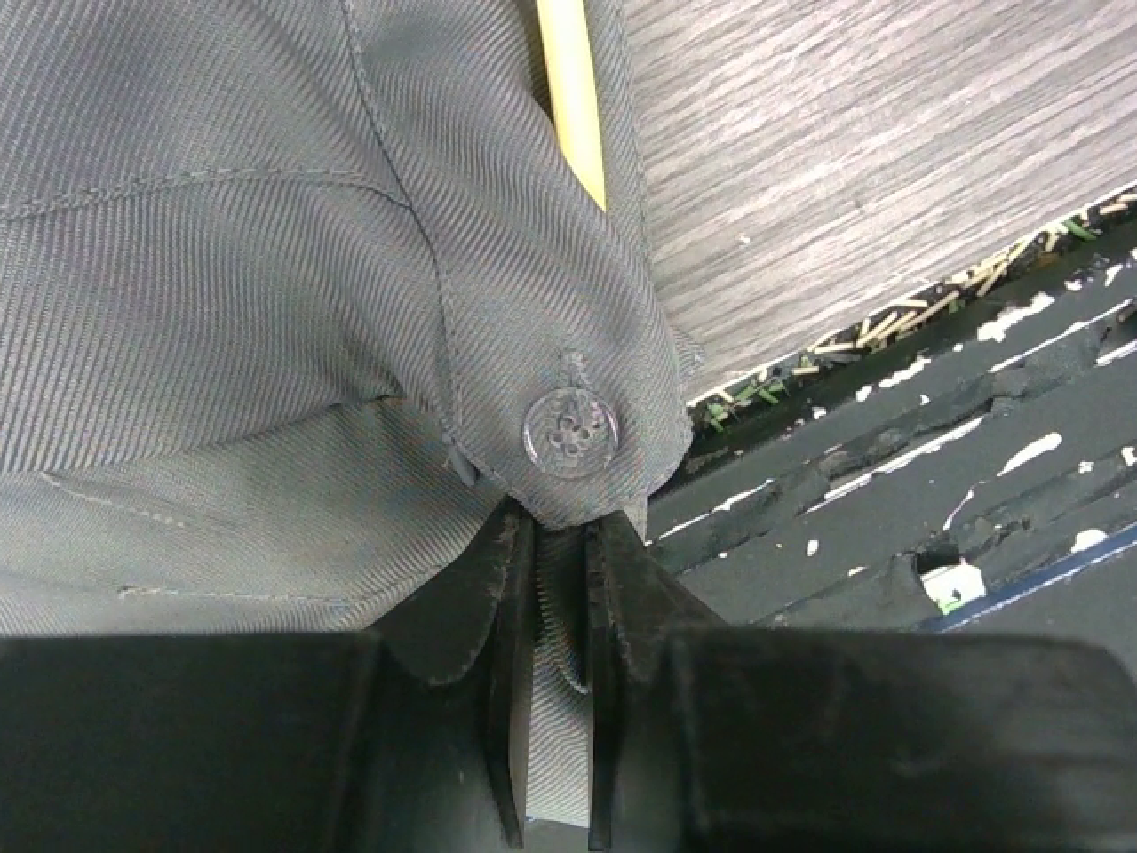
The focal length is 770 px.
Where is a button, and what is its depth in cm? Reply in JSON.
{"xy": [567, 434], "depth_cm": 13.1}
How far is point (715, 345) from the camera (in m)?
0.149
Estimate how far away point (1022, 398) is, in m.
0.156
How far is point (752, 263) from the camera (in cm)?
14.3
